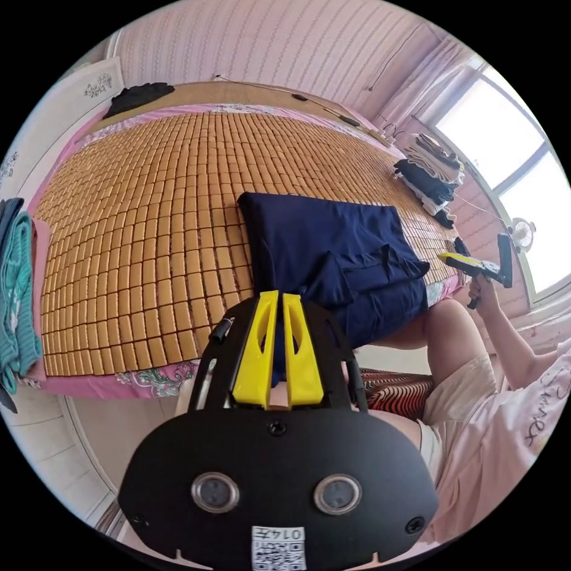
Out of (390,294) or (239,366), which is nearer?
(239,366)

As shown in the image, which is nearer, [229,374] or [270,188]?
[229,374]

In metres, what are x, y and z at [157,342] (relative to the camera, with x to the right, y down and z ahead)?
(-0.197, 0.086, 0.212)

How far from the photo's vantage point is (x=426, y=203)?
0.67m

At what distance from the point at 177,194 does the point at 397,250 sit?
23.86 inches

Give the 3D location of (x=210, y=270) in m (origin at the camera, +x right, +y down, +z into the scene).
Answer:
(-0.126, -0.026, 0.276)

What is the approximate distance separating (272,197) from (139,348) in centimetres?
38.2

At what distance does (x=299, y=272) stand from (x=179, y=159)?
17.68 inches

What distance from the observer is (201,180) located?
335mm

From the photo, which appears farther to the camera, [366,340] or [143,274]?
[366,340]

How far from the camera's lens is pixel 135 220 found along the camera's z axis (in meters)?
0.25

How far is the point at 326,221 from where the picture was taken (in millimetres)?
396

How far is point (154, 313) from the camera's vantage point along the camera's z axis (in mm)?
222

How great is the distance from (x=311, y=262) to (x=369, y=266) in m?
0.16

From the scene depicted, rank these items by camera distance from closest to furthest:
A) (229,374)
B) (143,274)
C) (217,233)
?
(229,374)
(143,274)
(217,233)

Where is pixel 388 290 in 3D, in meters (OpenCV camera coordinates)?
(0.260, 0.010, 0.392)

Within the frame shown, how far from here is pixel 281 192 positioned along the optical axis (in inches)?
15.56

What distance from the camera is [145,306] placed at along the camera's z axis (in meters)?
0.22

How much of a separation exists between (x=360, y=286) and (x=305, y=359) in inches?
13.06

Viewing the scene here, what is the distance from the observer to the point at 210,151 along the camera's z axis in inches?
15.02

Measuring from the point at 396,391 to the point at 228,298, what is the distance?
1.518ft

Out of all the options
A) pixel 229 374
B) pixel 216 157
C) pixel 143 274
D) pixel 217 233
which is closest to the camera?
pixel 229 374

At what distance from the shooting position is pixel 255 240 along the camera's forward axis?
0.31m
